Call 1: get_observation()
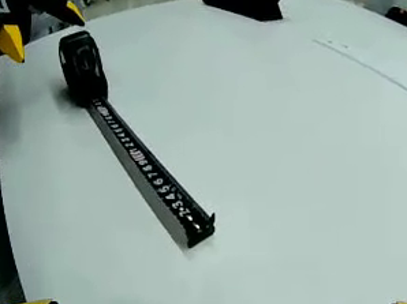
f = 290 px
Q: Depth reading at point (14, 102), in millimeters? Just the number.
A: 372
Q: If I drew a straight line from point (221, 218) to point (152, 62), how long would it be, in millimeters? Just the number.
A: 292
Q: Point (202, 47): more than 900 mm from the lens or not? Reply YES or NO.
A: NO
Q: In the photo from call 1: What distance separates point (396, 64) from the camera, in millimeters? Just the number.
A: 463
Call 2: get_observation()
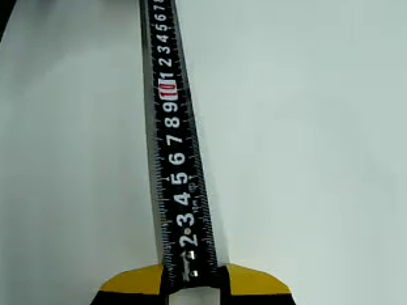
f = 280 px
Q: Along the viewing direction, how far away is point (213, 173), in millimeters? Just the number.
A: 147
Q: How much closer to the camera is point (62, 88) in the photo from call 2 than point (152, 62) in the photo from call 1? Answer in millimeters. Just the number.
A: 262
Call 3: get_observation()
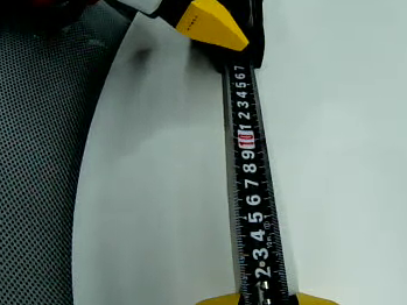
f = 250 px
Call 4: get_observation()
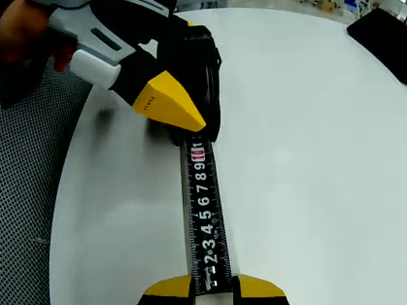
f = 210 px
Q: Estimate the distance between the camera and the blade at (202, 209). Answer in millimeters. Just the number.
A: 120
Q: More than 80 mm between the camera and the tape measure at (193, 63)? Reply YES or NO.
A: YES
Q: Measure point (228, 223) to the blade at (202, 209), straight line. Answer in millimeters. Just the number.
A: 32
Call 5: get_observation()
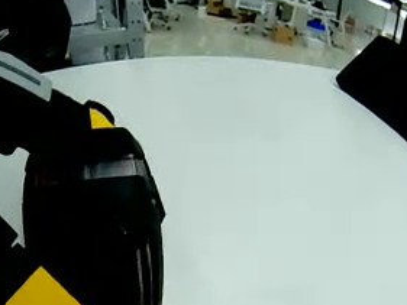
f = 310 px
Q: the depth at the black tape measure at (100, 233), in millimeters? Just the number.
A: 79
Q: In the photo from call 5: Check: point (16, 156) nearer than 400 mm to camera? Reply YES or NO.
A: YES
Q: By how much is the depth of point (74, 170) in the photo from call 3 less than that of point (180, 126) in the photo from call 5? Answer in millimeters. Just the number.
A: 78
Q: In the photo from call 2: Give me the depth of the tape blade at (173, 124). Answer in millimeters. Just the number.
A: 135
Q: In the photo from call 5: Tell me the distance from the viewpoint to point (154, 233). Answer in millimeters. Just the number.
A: 82
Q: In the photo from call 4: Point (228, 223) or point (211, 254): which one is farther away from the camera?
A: point (228, 223)
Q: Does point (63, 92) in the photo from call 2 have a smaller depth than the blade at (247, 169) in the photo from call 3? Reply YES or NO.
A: NO
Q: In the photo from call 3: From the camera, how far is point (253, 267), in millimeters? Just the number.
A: 105
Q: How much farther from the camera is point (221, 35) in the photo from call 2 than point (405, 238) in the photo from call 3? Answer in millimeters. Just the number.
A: 67
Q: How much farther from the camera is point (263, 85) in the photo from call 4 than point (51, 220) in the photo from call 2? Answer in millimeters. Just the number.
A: 84
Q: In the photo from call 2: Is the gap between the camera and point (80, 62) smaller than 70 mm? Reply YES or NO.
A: NO
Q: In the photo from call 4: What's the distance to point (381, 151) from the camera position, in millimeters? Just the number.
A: 163
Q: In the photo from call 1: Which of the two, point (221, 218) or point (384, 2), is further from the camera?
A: point (384, 2)
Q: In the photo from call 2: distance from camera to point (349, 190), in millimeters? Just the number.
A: 144
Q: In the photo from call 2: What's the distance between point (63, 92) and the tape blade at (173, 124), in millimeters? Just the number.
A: 84
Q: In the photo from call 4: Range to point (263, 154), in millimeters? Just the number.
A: 171
